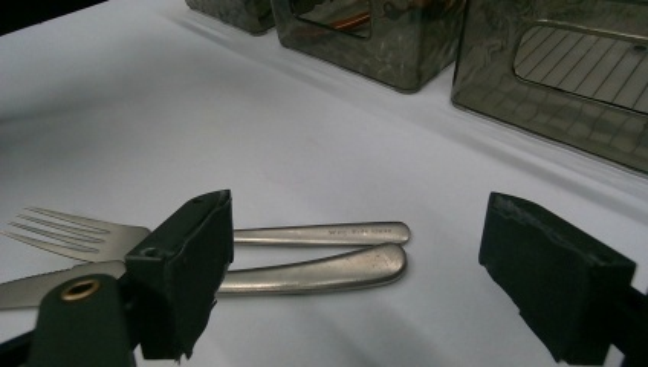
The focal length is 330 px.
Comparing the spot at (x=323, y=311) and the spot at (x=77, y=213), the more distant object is the spot at (x=77, y=213).
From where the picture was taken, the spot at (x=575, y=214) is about 0.152 metres away.
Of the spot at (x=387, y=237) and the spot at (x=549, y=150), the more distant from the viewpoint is the spot at (x=549, y=150).
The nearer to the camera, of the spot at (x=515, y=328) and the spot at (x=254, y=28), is the spot at (x=515, y=328).
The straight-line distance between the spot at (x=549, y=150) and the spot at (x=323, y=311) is 0.149 metres.
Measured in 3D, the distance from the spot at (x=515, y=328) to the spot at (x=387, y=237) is 0.061 metres.
